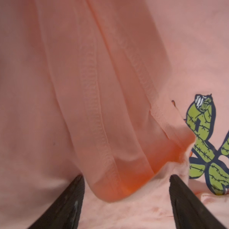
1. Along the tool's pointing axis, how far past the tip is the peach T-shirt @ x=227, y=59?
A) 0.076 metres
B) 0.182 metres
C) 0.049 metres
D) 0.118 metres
A
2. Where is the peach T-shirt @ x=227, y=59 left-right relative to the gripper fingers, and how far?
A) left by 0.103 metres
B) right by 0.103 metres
B
